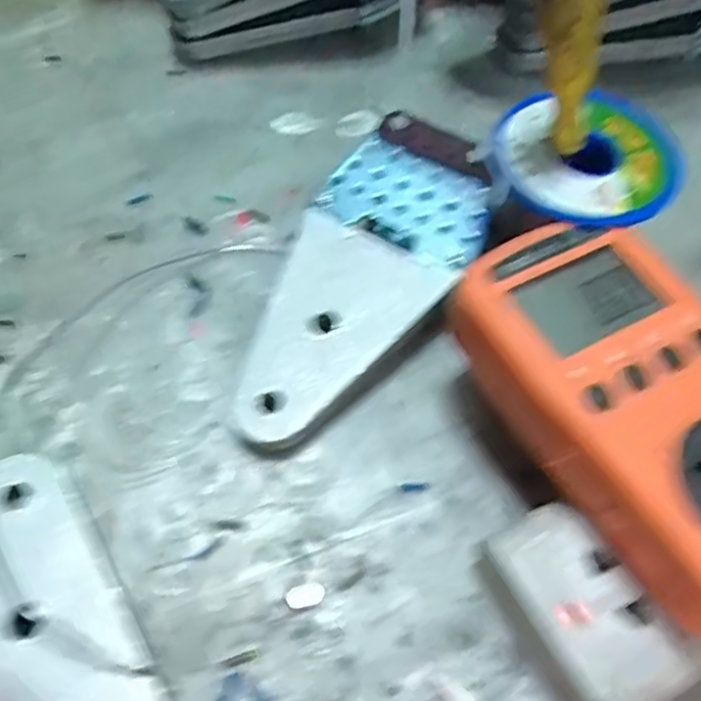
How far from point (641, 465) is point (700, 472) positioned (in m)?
0.015

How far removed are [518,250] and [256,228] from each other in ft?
0.403

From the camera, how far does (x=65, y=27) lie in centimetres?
36.3

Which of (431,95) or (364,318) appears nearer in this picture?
(364,318)

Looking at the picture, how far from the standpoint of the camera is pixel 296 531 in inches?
9.13

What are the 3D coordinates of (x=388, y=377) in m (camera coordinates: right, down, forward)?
(0.015, 0.010, 0.262)

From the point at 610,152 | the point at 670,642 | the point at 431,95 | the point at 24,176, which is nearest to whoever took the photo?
the point at 670,642

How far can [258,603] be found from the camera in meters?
0.218

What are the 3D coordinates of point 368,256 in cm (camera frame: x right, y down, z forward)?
(0.7, -3.7, 26.5)

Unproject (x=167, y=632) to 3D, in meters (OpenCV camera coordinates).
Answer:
(-0.057, 0.089, 0.214)

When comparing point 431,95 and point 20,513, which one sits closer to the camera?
point 20,513

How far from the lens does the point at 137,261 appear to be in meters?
0.286

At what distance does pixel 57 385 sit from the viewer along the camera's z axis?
0.256m

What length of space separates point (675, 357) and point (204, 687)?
17.1 cm

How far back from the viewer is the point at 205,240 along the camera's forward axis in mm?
292

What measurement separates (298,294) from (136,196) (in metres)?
0.100

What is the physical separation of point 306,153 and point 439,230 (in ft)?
0.309

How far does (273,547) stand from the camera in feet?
0.750

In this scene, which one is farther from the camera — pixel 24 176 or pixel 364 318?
pixel 24 176

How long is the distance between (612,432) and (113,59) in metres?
0.307

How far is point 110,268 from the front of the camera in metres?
0.285

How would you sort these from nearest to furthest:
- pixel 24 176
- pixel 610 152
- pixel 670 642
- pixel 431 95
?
pixel 670 642 → pixel 610 152 → pixel 24 176 → pixel 431 95

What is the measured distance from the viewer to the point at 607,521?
0.685 ft
